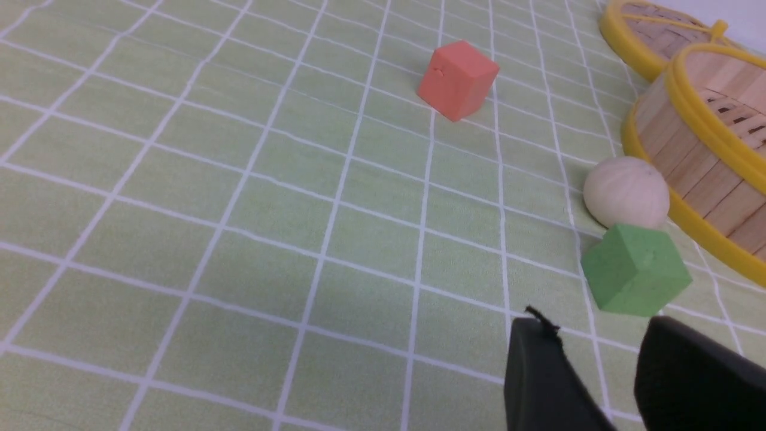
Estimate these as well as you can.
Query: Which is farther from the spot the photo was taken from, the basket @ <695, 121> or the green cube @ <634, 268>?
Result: The basket, it's more distant.
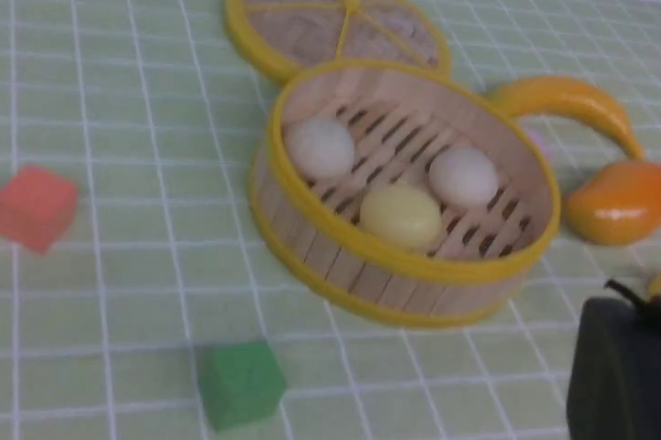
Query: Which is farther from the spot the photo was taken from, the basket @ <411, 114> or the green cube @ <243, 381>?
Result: The basket, it's more distant.
